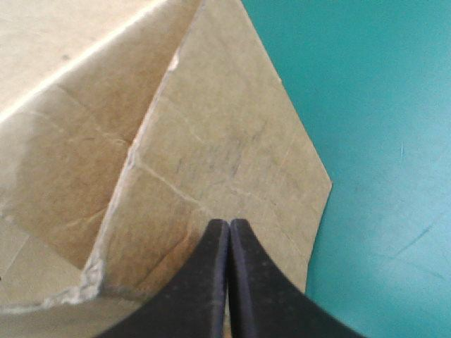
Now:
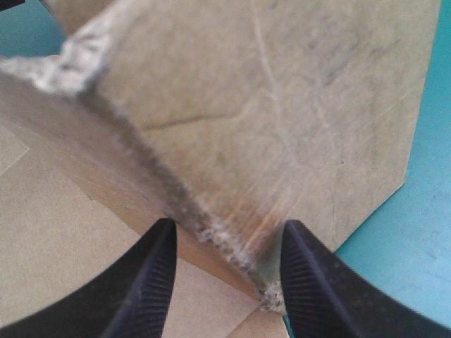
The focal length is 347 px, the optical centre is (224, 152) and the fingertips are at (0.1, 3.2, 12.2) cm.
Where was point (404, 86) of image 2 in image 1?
[289, 136]
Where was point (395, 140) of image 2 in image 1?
[305, 165]
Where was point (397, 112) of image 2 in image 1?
[294, 151]
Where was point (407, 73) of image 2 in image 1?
[285, 129]
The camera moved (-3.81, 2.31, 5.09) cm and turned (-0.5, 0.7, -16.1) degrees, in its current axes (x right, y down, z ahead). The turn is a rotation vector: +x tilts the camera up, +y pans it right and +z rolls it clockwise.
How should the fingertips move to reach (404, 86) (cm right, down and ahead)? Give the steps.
In image 1: (289, 136)
Lens distortion: small
Corrected for the turn = (289, 136) rotated by (0.5, -0.7, 16.1) degrees = (287, 151)
Parallax in x = 287 - 404 = -117 px
Pixels from centre = 287 - 224 = 63 px
Depth = (focal length * move right - pixels from centre * move ahead) / parallax = (347 * (-3.81) - 63 * 5.09) / (-117) = (-1322.07 - 320.67) / (-117) = -1642.74 / (-117) = 14.0 cm
Right of the camera = (x - centre x) * depth / focal length = (404 - 224) * 14.0 / 347 = 7.3 cm
Down from the camera = (y - centre y) * depth / focal length = (86 - 152) * 14.0 / 347 = -2.7 cm
From the fingertips = (right, down, depth) - fingertips = (7.3, -2.7, 14.0) - (0.1, 3.2, 12.2) = (7.2, -5.9, 1.8) cm
Is that point where the fingertips would close? no
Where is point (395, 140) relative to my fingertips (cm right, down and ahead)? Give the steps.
In image 1: (305, 165)
Lens distortion: small
Corrected for the turn = (305, 165) rotated by (0.5, -0.7, 16.1) degrees = (294, 183)
Parallax in x = 294 - 395 = -101 px
Pixels from centre = 294 - 224 = 70 px
Depth = (focal length * move right - pixels from centre * move ahead) / parallax = (347 * (-3.81) - 70 * 5.09) / (-101) = (-1322.07 - 356.3) / (-101) = -1678.37 / (-101) = 16.6 cm
Right of the camera = (x - centre x) * depth / focal length = (395 - 224) * 16.6 / 347 = 8.2 cm
Down from the camera = (y - centre y) * depth / focal length = (140 - 152) * 16.6 / 347 = -0.6 cm
From the fingertips = (right, down, depth) - fingertips = (8.2, -0.6, 16.6) - (0.1, 3.2, 12.2) = (8.1, -3.8, 4.4) cm
Is that point where the fingertips would close? no
